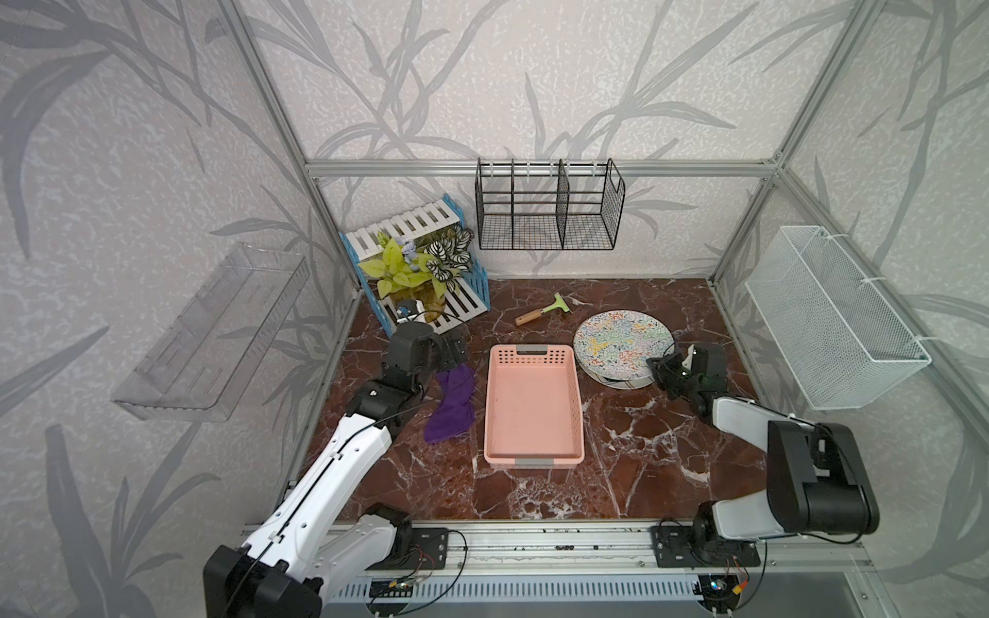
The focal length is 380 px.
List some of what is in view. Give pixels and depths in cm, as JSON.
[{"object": "black wire basket", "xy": [519, 205], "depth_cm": 106.2}, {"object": "blue white slatted crate", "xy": [358, 242], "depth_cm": 92.6}]
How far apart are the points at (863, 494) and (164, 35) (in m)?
1.182
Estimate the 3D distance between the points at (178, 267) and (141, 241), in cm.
7.5
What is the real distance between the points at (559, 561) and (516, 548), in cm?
8.7
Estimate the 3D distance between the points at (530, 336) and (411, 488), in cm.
49.0
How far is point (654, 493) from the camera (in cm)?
82.2
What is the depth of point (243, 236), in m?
0.782
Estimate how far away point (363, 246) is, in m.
0.919
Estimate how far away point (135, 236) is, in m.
0.562
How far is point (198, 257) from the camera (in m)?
0.676
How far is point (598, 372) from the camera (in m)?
0.939
